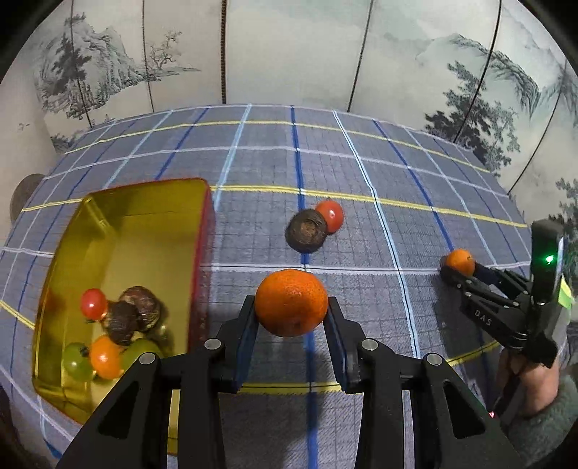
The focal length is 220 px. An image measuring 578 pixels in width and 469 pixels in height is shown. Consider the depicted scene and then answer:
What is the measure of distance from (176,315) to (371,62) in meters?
0.92

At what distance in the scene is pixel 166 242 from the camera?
0.21m

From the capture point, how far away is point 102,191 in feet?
0.61

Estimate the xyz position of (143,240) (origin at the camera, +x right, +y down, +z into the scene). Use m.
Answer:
(-0.162, -0.004, 0.208)

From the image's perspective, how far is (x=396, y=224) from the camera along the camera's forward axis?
26.0cm

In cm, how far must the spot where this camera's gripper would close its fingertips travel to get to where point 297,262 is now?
8.6

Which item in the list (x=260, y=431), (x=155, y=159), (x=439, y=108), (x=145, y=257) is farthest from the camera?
(x=439, y=108)

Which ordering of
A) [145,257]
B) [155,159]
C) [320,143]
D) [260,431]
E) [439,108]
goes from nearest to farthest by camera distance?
[260,431] → [145,257] → [155,159] → [320,143] → [439,108]

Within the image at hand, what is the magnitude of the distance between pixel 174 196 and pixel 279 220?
0.12m

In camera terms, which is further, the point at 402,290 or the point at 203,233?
the point at 402,290

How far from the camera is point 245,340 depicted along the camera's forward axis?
0.08 metres

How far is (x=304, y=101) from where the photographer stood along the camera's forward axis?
0.73m

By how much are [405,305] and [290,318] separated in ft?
0.51

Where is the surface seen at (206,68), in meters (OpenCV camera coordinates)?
(-0.322, -0.680, 0.615)

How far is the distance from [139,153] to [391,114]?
2.870ft

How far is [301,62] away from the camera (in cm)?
59.9

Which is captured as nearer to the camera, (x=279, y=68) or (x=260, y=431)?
(x=260, y=431)

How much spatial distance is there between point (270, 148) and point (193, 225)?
0.18 meters

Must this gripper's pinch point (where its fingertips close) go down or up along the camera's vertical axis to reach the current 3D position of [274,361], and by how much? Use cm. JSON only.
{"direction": "down", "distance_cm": 5.8}

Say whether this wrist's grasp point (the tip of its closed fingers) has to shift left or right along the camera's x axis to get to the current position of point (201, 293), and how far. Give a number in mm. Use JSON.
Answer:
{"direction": "left", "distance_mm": 65}

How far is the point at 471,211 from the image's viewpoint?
307 millimetres

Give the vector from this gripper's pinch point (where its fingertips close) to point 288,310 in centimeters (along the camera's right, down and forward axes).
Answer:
(0.0, -0.5, -3.4)

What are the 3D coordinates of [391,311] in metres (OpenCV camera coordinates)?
(0.098, 0.065, 0.191)

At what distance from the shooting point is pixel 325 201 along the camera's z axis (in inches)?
9.03

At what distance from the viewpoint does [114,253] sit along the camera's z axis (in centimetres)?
19.4

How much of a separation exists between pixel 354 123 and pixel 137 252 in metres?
0.49

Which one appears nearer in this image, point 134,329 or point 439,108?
point 134,329
